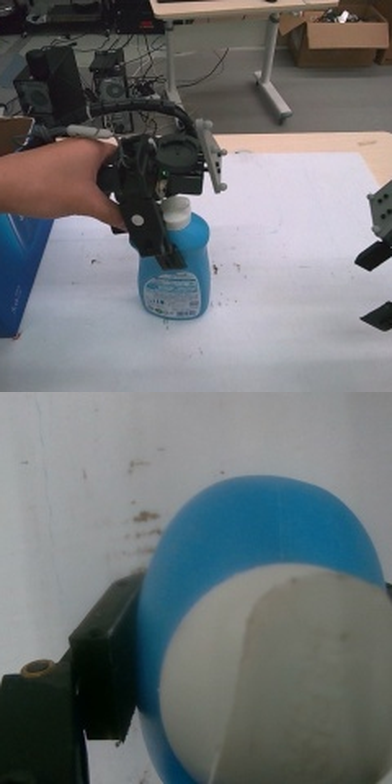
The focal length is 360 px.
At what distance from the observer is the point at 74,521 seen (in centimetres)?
23.2

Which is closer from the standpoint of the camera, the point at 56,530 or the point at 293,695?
the point at 293,695

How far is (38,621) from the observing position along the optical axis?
0.238 metres

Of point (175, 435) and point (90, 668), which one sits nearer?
point (90, 668)

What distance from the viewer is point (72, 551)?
0.233 metres

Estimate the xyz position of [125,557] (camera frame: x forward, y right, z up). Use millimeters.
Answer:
(231, -45, 19)

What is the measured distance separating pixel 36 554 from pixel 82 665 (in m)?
0.183

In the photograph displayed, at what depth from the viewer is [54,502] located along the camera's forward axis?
0.232 metres

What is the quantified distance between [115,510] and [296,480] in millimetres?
115

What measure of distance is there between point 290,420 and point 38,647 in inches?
8.61

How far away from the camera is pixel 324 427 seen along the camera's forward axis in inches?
8.59

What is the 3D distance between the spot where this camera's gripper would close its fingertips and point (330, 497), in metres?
0.138

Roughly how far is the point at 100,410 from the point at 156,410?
0.035 m

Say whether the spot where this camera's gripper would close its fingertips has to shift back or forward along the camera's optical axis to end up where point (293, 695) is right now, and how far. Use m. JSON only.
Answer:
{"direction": "back", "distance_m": 0.053}

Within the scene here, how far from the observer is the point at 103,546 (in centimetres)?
23.2

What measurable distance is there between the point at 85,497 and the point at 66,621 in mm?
81

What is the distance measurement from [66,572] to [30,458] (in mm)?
76

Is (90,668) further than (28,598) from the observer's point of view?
No

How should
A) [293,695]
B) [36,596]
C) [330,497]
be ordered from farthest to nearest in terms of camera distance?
[36,596], [330,497], [293,695]

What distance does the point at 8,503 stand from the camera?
0.234m

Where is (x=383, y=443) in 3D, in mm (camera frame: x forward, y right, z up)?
(217, 118, 91)

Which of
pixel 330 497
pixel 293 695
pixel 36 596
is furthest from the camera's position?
pixel 36 596

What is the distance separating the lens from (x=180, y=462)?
0.225 metres

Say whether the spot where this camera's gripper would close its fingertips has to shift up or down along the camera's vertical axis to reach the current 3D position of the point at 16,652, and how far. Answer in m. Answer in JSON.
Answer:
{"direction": "down", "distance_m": 0.035}

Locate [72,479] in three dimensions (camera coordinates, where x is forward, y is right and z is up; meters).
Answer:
(0.230, -0.078, 0.069)

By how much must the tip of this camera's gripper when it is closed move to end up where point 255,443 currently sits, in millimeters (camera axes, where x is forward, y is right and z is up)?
(109, 22, 99)

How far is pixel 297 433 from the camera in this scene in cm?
22.0
